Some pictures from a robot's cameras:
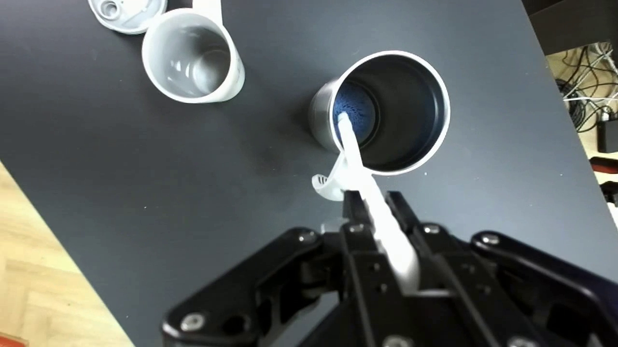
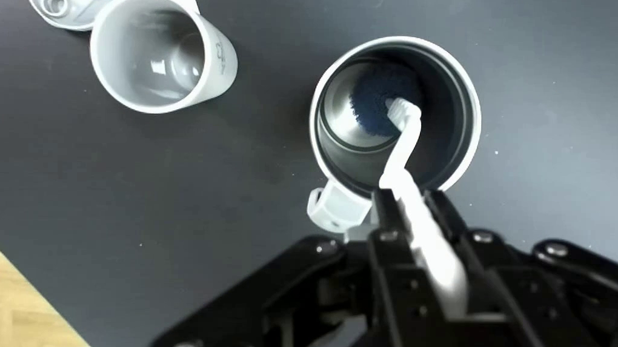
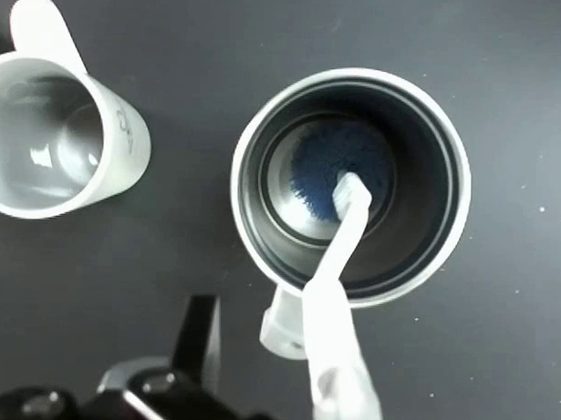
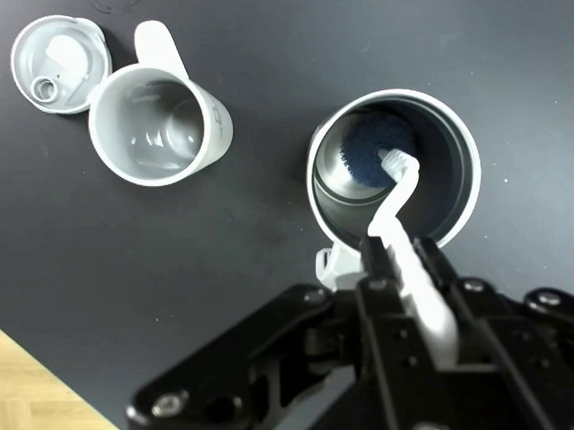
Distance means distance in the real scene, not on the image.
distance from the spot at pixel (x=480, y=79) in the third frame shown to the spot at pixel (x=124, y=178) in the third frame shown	244 mm
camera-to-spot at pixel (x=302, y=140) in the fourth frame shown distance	442 mm
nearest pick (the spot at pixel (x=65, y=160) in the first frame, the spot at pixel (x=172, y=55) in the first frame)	the spot at pixel (x=172, y=55) in the first frame
